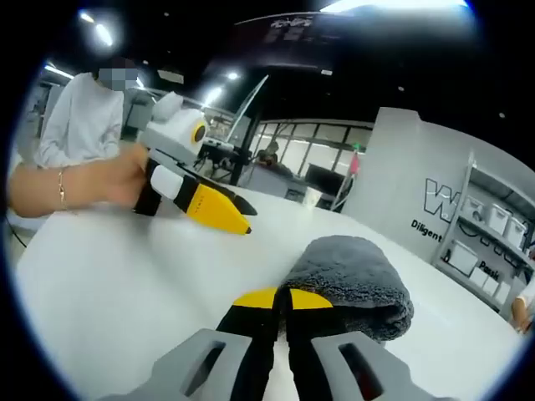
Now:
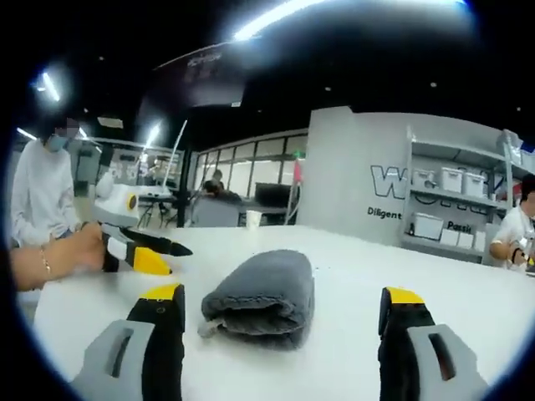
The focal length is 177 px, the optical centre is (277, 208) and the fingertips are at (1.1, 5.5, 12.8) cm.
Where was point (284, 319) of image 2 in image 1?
[388, 326]
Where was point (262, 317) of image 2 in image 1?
[366, 320]
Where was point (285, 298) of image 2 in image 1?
[404, 300]
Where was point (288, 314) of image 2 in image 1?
[397, 320]
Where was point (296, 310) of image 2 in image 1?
[408, 316]
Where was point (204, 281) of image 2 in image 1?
[265, 252]
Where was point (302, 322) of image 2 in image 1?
[399, 334]
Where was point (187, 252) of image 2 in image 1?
[252, 212]
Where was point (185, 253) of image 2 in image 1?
[249, 212]
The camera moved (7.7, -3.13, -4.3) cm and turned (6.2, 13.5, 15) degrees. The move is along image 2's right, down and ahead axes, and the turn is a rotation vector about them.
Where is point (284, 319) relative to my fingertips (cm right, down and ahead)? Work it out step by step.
Match in image 1: (388, 326)
Lens distortion: too large to triangulate
Estimated depth: about 14.4 cm
Right of the camera: about 0.7 cm
Down from the camera: about 10.6 cm
From the fingertips = (right, down, depth) - fingertips = (0.7, 10.6, 14.4) - (1.1, 5.5, 12.8) = (-0.4, 5.1, 1.6) cm
Would closing now pinch that exact spot? no
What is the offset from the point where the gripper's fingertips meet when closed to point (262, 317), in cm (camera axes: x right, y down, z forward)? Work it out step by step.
Match in image 1: (366, 320)
Lens distortion: too large to triangulate
Estimated depth: about 15.2 cm
Right of the camera: about -1.4 cm
Down from the camera: about 11.0 cm
From the fingertips = (right, down, depth) - fingertips = (-1.4, 11.0, 15.2) - (1.1, 5.5, 12.8) = (-2.5, 5.5, 2.4) cm
Would closing now pinch that exact spot? no
